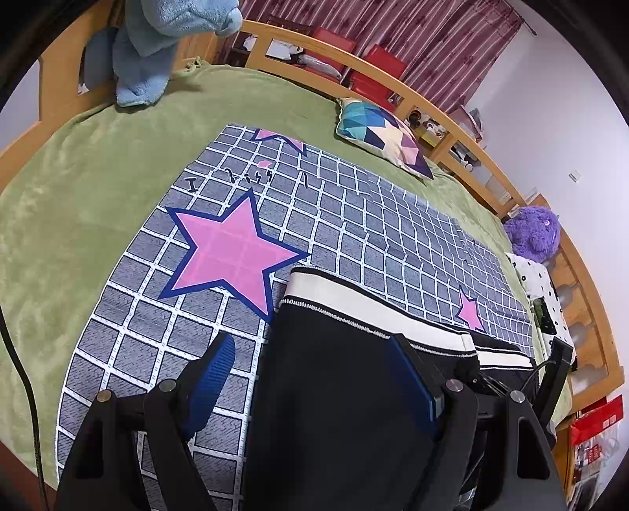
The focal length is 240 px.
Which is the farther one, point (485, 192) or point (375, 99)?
point (375, 99)

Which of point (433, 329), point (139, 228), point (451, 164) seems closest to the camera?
point (139, 228)

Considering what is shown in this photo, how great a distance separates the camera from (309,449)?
0.160 m

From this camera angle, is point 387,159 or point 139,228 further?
point 387,159

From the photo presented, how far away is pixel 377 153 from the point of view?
25.79 inches

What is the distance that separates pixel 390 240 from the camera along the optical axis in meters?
0.404

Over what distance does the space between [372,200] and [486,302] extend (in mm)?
393

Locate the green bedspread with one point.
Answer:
(79, 196)

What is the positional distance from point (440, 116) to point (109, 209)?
116.9 cm

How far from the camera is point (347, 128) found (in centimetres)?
60.7

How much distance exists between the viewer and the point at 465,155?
1.722 m

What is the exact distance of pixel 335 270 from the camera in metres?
0.327

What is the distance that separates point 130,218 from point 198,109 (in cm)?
37.4

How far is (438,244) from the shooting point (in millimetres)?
485

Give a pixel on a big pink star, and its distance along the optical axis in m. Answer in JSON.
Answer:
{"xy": [235, 251], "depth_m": 0.270}

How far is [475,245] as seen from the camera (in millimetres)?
660

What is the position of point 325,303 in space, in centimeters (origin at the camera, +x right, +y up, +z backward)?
(1.4, -3.1, -23.7)

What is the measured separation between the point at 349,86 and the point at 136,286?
180.3cm

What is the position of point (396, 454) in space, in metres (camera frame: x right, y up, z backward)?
(0.082, -0.174, -0.173)
